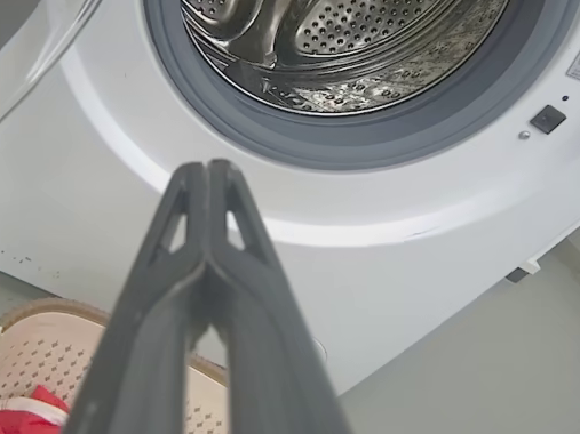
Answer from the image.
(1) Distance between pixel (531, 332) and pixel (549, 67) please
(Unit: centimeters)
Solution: About 99 cm, straight-line.
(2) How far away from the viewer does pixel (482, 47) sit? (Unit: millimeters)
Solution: Around 504 mm.
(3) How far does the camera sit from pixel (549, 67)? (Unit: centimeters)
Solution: About 49 cm from the camera.
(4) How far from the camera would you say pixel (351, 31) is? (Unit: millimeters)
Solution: Depth: 847 mm.
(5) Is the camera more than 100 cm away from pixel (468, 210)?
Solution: Nope
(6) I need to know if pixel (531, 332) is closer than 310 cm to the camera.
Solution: Yep
